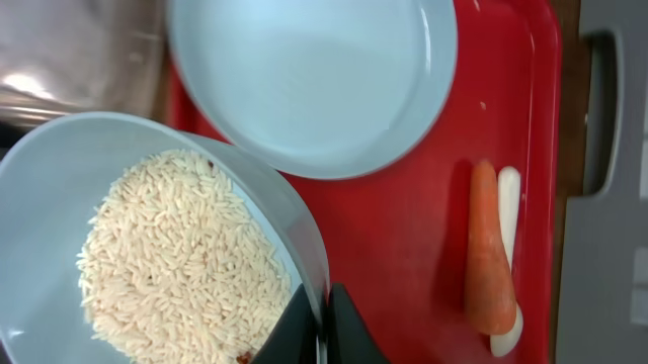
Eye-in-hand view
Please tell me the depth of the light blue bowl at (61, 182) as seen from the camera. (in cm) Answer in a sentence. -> In camera coordinates, the light blue bowl at (61, 182) has a depth of 10.8 cm.
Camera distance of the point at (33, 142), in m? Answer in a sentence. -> Seen from the camera, the point at (33, 142) lies at a depth of 0.098 m.
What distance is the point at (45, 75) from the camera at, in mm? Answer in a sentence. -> From the lens, the point at (45, 75) is about 184 mm away.
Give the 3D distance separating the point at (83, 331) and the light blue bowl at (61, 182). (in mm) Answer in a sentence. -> The segment joining the point at (83, 331) and the light blue bowl at (61, 182) has a length of 54 mm.
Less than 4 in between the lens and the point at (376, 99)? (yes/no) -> No.
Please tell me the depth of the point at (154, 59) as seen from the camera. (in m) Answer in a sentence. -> From the viewpoint of this photo, the point at (154, 59) is 0.198 m away.
